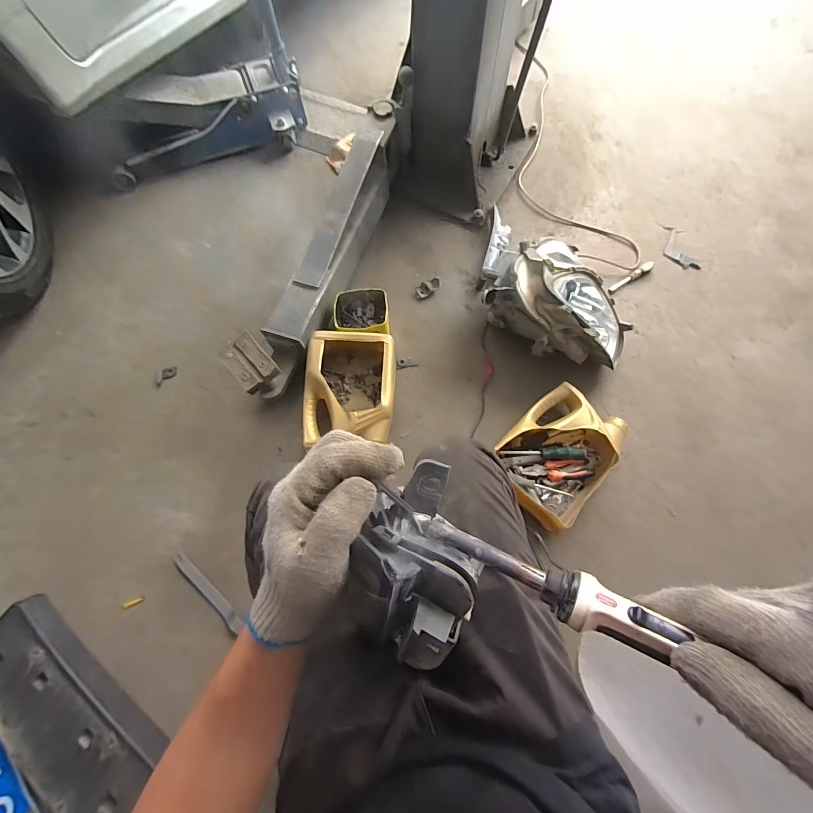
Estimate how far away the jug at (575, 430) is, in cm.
80.6
